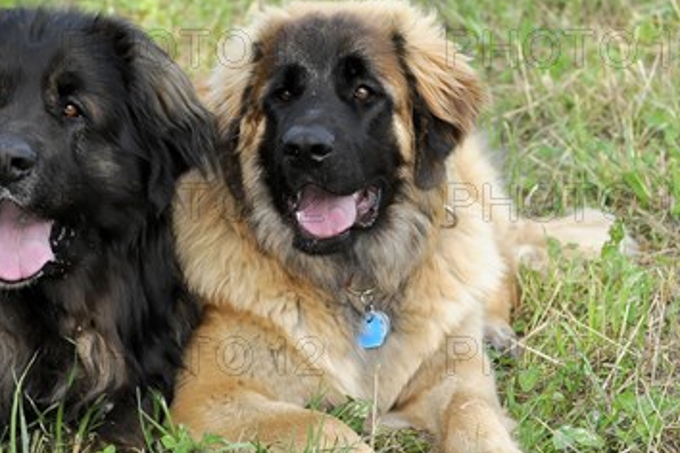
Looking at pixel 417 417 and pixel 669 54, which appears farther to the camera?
pixel 669 54

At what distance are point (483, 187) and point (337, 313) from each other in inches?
37.5

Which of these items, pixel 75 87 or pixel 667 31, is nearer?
pixel 75 87

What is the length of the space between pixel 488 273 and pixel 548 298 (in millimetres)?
429

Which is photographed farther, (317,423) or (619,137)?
(619,137)

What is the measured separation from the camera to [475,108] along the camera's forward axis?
16.7 feet

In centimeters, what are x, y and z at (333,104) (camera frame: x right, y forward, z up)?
(-2, 476, 39)

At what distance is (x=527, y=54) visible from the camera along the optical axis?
279 inches

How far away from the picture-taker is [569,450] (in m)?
4.59

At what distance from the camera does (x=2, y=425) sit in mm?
4509

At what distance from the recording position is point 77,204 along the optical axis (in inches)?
171

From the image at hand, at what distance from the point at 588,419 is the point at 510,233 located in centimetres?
129

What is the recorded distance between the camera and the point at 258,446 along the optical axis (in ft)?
14.6

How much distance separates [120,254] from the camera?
14.9 feet

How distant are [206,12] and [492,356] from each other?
2.91 metres

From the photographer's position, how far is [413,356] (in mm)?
5021

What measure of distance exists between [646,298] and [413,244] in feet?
2.94

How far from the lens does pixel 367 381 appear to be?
4.97m

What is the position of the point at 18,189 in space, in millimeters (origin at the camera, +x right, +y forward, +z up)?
(-906, 4171, 106)

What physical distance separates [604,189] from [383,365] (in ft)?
5.34

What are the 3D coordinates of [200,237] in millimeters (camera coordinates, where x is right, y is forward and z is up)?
(-463, 4954, -35)
